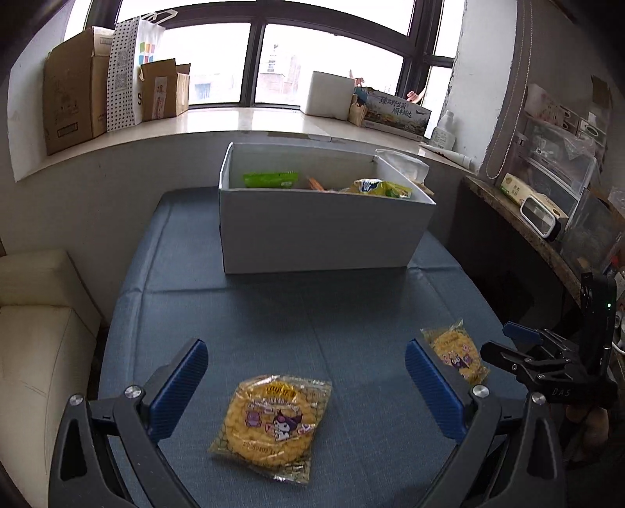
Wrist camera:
Check if the spot at (405, 238) is closer to camera than the spot at (211, 224).
A) No B) Yes
Answer: B
Which object, the spot at (425, 189) or the spot at (434, 226), has more distance to the camera?
A) the spot at (425, 189) B) the spot at (434, 226)
Answer: B
From this vantage point, how far off is the spot at (326, 206)?
A) 10.5 inches B) 45.1 inches C) 21.7 inches D) 93.8 inches
Answer: A
Next: the spot at (360, 162) or the spot at (440, 344), which is closer to the camera?
A) the spot at (360, 162) B) the spot at (440, 344)
Answer: B
I'm wondering how far the spot at (360, 162) is from the spot at (425, 189).
A) 4.2 inches B) 10.3 inches C) 6.6 inches D) 2.6 inches
Answer: C
